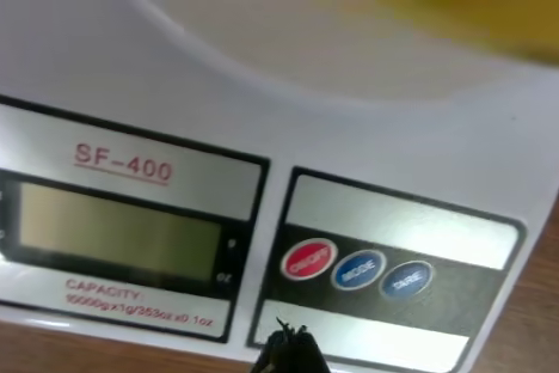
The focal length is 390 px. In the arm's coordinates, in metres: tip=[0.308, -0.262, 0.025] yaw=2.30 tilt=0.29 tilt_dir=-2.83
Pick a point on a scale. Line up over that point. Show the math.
Scale: at (198, 201)
Where the gripper would land: (288, 320)
Offset right in the picture ≈ -0.023 m
Offset up in the picture ≈ 0.036 m
Picture right, in the arm's axes = (cos(yaw), sin(yaw)) = (cos(2.30), sin(2.30)) = (-0.666, 0.746)
Picture up, in the arm's axes = (-sin(yaw), cos(yaw)) = (-0.746, -0.666)
Move = offset right × picture right + offset up × picture up = -0.023 × (-0.666, 0.746) + 0.036 × (-0.746, -0.666) = (-0.012, -0.041) m
Target = tip + move = (0.308, -0.262) + (-0.012, -0.041) = (0.296, -0.303) m
Length of the move = √((-0.012)² + (-0.041)²) = 0.043 m
Lined up to begin with (within 0.02 m)? 0.043 ≥ 0.02, so no
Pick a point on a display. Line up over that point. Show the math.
Display: at (77, 225)
Where the gripper would land: (288, 320)
Offset right in the picture ≈ -0.055 m
Offset up in the picture ≈ 0.029 m
Picture right, in the arm's axes = (cos(yaw), sin(yaw)) = (cos(2.30), sin(2.30)) = (-0.666, 0.746)
Picture up, in the arm's axes = (-sin(yaw), cos(yaw)) = (-0.746, -0.666)
Move = offset right × picture right + offset up × picture up = -0.055 × (-0.666, 0.746) + 0.029 × (-0.746, -0.666) = (0.015, -0.060) m
Target = tip + move = (0.308, -0.262) + (0.015, -0.060) = (0.323, -0.322) m
Length of the move = √(0.015² + (-0.060)²) = 0.062 m
Lined up to begin with (within 0.02 m)? 0.062 ≥ 0.02, so no
